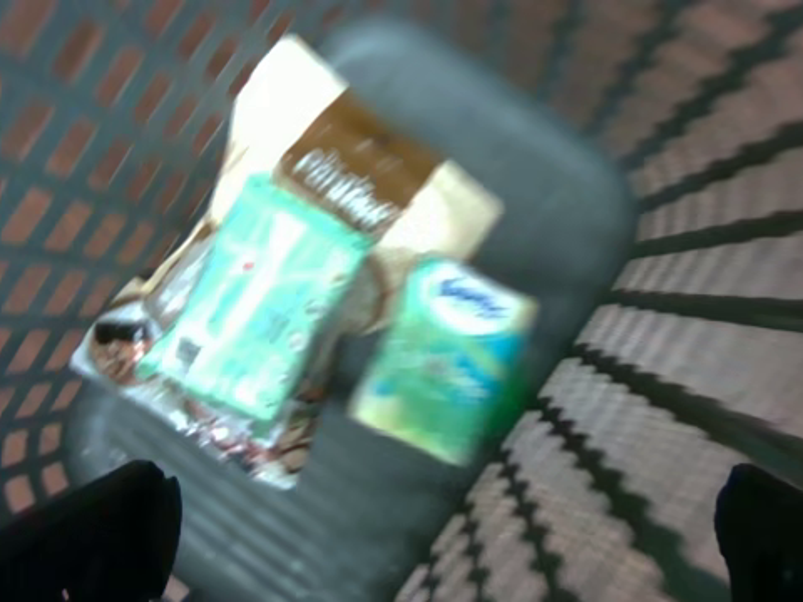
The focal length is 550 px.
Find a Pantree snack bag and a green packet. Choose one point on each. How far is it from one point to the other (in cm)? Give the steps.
Pantree snack bag: at (308, 139), depth ~ 29.4 cm
Green packet: at (286, 256), depth ~ 28.5 cm
Gap in the image plane ~ 6.5 cm
Depth gap = 29.4 - 28.5 = 0.9 cm
Straight-line distance = sqrt(gap in the image plane**2 + depth gap**2) = sqrt(6.5**2 + 0.9**2) = 6.6 cm
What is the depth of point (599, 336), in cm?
28.5
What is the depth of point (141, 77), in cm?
23.7
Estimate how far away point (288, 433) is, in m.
0.319
